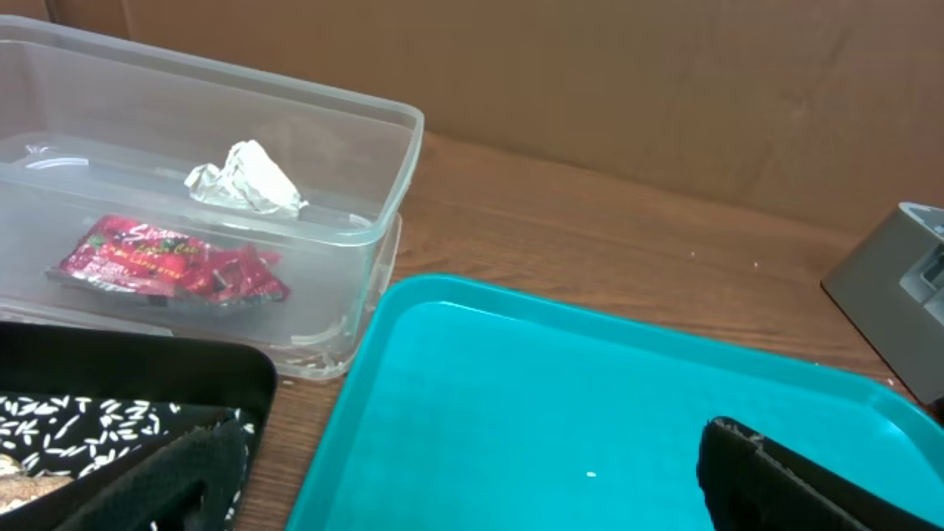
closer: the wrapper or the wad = The wrapper.
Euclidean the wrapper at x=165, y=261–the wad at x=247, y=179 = 108 mm.
